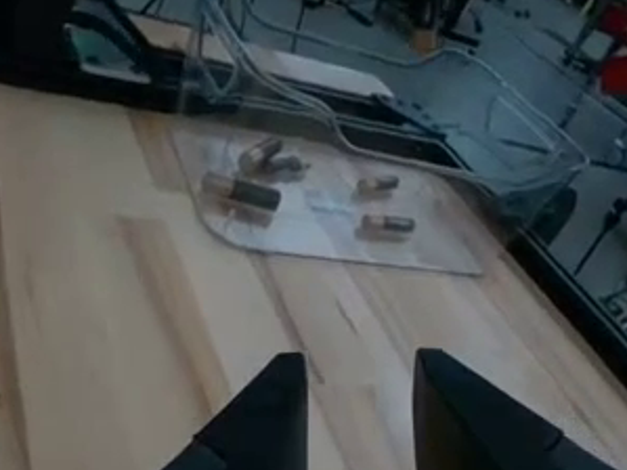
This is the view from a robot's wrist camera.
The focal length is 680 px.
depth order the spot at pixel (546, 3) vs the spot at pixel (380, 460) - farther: the spot at pixel (546, 3)
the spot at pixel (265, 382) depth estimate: 0.092 m
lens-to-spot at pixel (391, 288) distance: 0.437 m
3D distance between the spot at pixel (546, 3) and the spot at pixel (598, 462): 5.454 m
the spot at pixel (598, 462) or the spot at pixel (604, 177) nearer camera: the spot at pixel (598, 462)
